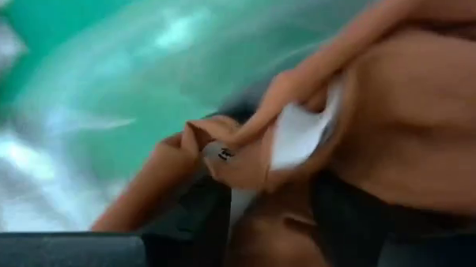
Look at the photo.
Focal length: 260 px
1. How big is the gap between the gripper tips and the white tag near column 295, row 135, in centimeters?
about 3.7 centimeters
